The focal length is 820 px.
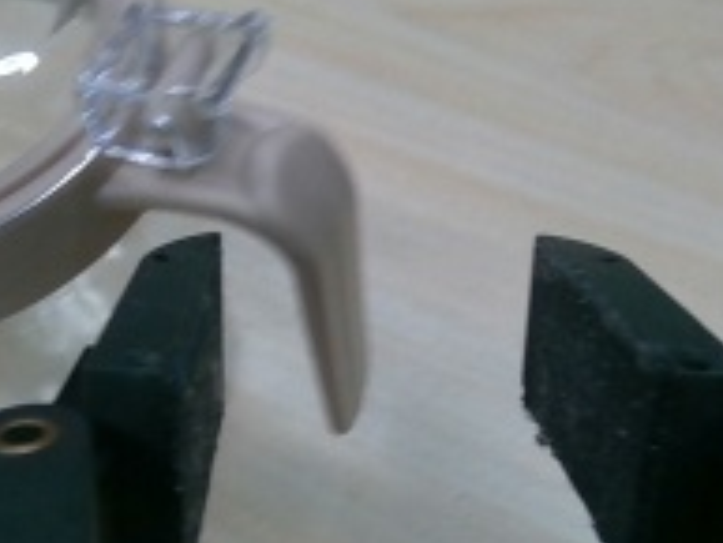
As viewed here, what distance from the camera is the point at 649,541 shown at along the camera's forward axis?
7.9 cm

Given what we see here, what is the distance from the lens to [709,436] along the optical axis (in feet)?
0.248

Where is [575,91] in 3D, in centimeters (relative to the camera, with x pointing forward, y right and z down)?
(23.6, 6.1, -5.2)

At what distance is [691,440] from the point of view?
0.076 metres

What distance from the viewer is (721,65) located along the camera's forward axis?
243 mm

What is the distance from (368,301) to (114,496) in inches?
4.95

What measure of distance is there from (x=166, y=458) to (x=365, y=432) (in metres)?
0.108

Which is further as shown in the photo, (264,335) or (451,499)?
(264,335)

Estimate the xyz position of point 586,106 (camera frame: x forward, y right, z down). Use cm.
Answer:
(23.3, 6.3, -4.7)

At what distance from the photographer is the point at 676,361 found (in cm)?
7.6

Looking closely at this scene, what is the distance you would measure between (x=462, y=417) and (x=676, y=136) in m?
0.105

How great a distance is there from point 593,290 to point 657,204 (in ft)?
0.446

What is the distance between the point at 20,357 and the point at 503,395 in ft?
0.365

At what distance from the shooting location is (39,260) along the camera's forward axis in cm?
10.1

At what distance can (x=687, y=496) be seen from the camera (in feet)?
0.254

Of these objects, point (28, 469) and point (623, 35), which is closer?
point (28, 469)

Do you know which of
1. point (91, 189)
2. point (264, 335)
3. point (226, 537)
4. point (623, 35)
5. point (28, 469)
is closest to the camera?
point (28, 469)

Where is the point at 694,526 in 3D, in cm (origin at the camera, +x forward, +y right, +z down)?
(7.8, 3.1, 2.4)

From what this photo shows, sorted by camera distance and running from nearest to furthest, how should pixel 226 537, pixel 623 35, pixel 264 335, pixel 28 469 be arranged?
pixel 28 469, pixel 226 537, pixel 264 335, pixel 623 35

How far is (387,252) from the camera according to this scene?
0.204 meters

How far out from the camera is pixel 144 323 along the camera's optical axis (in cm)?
7.9

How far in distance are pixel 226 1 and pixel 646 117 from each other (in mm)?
133

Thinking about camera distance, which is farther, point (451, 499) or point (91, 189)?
point (451, 499)
